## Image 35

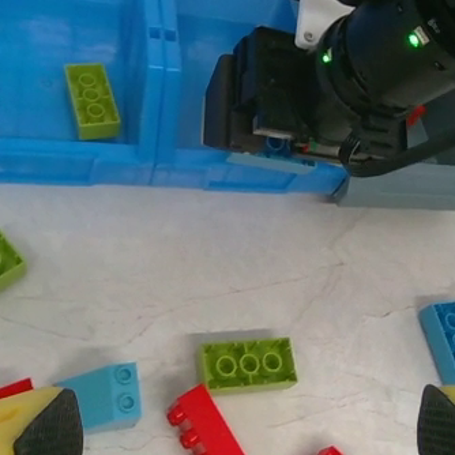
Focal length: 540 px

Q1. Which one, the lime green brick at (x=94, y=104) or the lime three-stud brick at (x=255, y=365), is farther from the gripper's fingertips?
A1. lime green brick

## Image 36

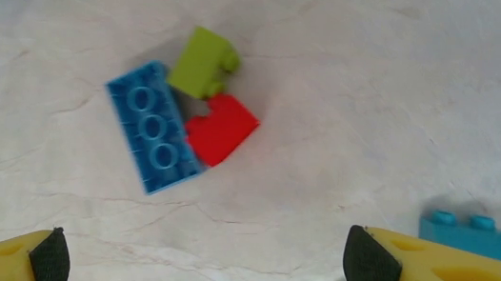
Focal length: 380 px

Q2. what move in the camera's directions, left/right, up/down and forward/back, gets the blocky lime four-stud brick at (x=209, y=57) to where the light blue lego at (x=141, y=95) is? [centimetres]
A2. left by 3.5, then down by 1.8, then forward by 1.9

